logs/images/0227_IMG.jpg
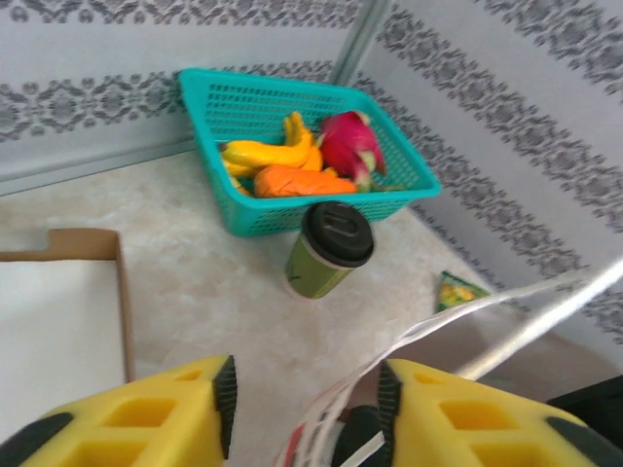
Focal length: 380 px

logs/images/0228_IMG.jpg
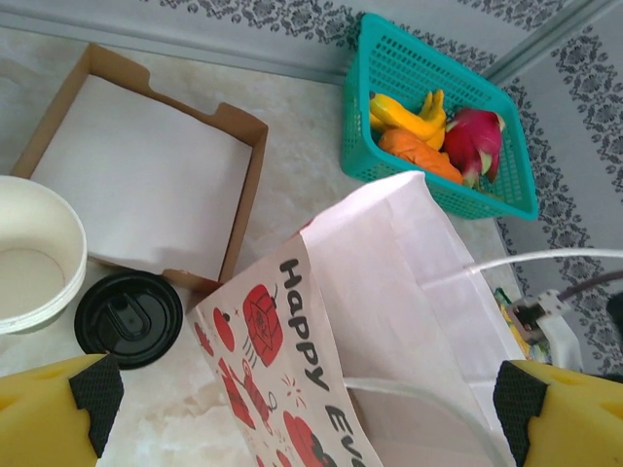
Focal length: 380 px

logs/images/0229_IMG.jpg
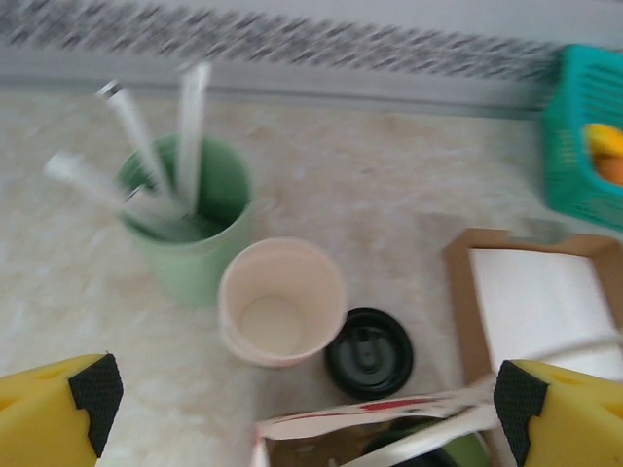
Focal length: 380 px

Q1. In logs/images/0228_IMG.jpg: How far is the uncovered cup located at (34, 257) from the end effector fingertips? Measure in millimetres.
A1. 308 millimetres

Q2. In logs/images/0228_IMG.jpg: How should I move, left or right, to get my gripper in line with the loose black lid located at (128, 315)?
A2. left

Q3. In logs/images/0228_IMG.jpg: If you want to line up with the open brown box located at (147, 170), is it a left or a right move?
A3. left

